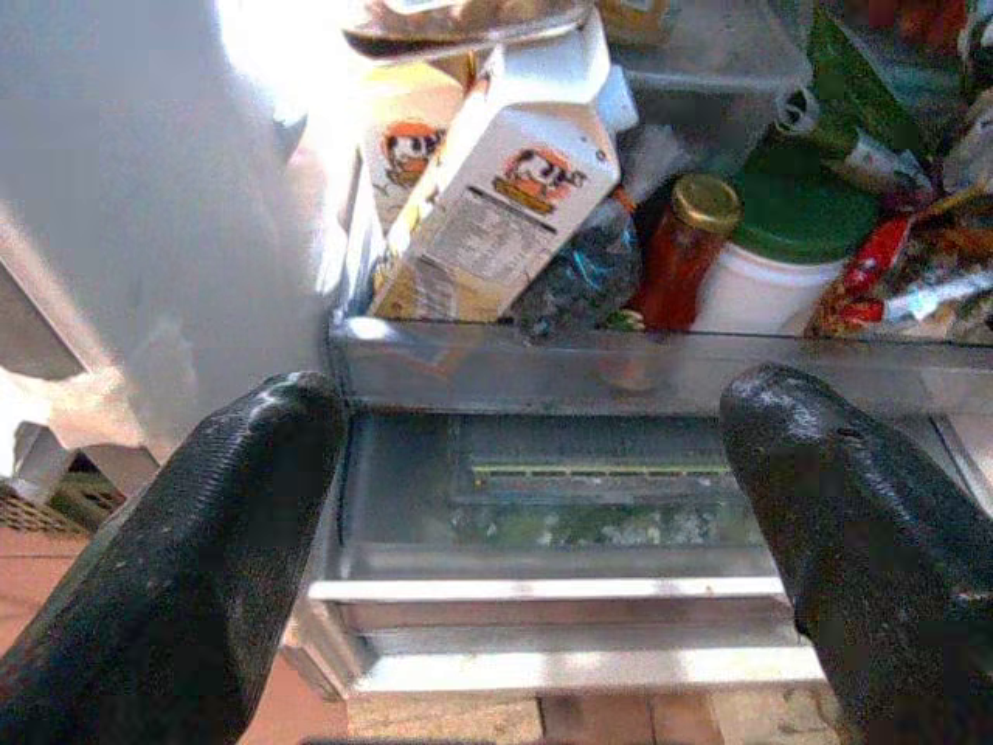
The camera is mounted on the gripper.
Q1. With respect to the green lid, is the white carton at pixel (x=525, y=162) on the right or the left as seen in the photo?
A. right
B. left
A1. B.

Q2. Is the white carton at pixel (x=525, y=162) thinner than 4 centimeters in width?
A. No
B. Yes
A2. A.

